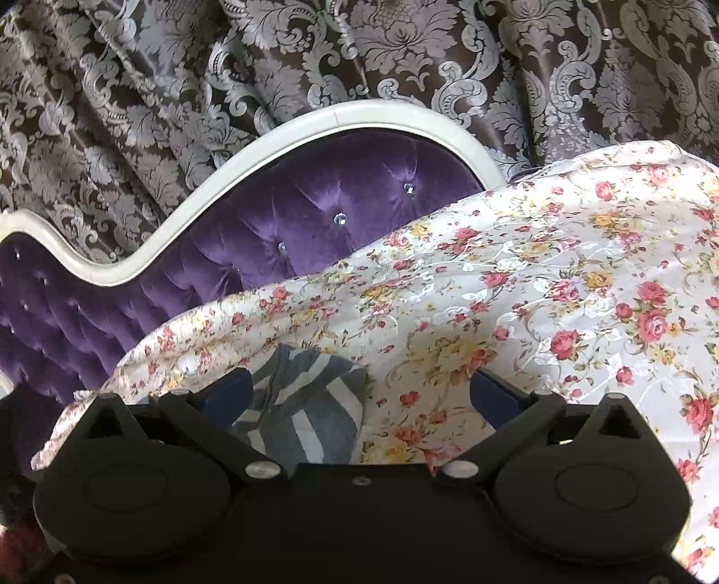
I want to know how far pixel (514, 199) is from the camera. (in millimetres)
approx. 340 millimetres
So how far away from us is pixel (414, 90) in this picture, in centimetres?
approx. 39.2 centimetres
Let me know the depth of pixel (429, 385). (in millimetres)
approx. 223 millimetres
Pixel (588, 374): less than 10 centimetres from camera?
no
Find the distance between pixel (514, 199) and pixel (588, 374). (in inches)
approx. 9.1 inches
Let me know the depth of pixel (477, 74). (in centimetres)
approx. 36.0 centimetres
